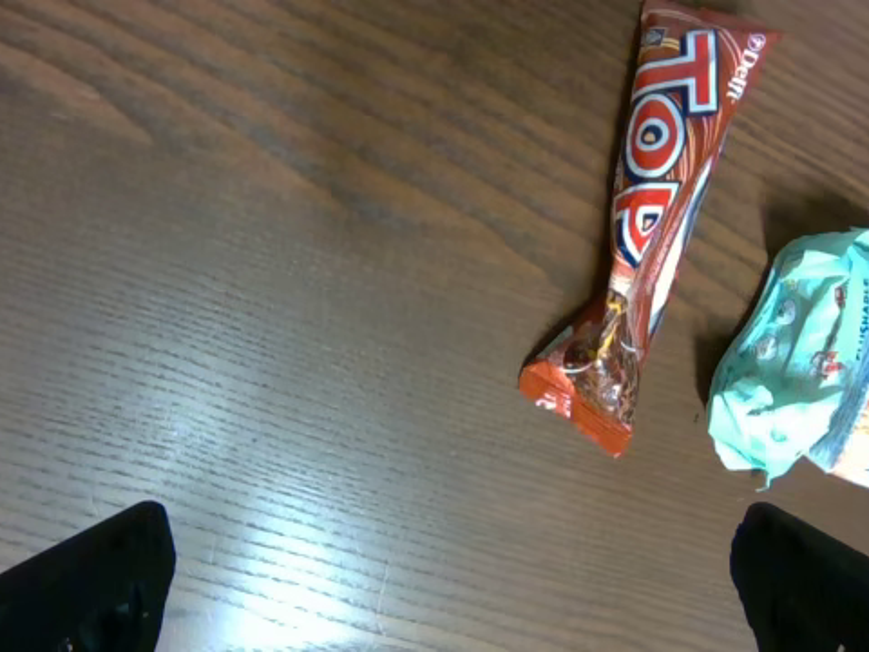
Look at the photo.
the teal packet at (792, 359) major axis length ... 4.4 inches.
